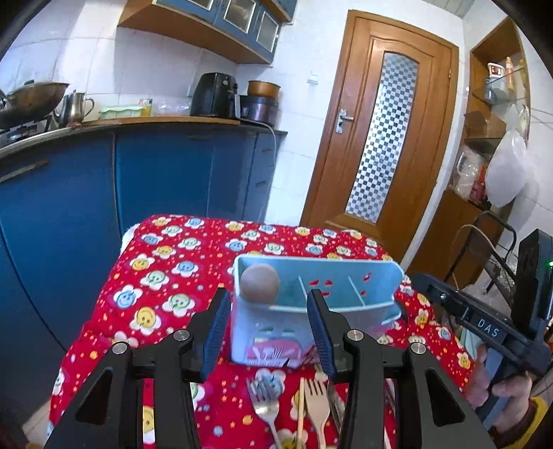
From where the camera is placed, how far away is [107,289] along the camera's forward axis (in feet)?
0.73

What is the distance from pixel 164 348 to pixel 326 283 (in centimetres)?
19.7

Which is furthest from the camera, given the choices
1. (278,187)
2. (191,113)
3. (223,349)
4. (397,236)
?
(278,187)

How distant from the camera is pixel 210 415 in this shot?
0.433ft

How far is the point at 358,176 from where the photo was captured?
4.654ft

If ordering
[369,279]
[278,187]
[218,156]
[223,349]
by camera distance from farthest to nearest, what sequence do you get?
[278,187] > [218,156] > [369,279] > [223,349]

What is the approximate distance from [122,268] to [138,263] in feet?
0.09

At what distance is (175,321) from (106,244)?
0.50 meters

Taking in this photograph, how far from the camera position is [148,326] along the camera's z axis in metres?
0.20

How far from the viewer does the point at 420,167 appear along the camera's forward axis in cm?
121.0

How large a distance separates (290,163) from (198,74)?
934mm

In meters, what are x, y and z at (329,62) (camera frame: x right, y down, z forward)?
(0.379, -1.152, 1.189)

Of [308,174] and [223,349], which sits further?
[308,174]

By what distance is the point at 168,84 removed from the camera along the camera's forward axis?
948 millimetres

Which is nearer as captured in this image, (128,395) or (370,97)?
(128,395)

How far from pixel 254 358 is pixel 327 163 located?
144.8 centimetres

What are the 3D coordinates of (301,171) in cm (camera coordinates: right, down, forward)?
(18.1, -38.8, 156.0)

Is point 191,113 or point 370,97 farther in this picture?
point 370,97

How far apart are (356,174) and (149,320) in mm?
1475

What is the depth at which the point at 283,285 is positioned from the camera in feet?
0.72

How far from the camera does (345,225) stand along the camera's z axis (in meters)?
1.56

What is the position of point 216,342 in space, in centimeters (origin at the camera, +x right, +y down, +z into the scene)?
(-2.5, 5.0, 8.0)

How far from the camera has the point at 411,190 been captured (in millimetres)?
1286
